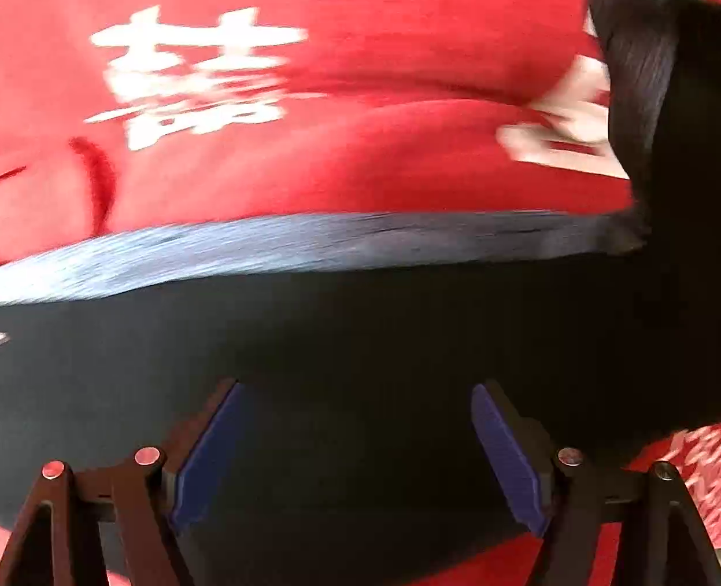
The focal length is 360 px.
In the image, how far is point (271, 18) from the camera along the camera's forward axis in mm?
169

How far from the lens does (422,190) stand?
0.743 feet

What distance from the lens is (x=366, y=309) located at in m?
0.178

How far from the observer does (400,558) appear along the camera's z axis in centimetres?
13.7

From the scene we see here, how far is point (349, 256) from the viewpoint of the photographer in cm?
18.2

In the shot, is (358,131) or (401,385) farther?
(358,131)

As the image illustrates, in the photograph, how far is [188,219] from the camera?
0.213m

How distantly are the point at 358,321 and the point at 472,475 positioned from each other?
97mm

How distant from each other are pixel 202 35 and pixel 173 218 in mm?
127

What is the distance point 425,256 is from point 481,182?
92mm

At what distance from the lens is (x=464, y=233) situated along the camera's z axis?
0.620 ft

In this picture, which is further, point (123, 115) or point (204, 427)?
point (123, 115)

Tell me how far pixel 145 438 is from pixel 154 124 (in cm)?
26.0

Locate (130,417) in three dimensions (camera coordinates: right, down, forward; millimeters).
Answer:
(-119, 65, 150)

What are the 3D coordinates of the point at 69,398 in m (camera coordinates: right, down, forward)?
(-0.167, 0.062, 0.149)

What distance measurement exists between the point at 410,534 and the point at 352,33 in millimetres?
285

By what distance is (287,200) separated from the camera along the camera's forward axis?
210mm

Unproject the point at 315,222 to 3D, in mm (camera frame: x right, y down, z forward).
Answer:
(-23, -37, 182)

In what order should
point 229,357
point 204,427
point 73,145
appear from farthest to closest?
point 73,145
point 229,357
point 204,427

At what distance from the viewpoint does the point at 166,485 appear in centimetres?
6.4

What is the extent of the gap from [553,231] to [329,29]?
190mm

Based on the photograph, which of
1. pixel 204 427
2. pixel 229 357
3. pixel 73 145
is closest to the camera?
pixel 204 427

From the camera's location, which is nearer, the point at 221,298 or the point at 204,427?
the point at 204,427
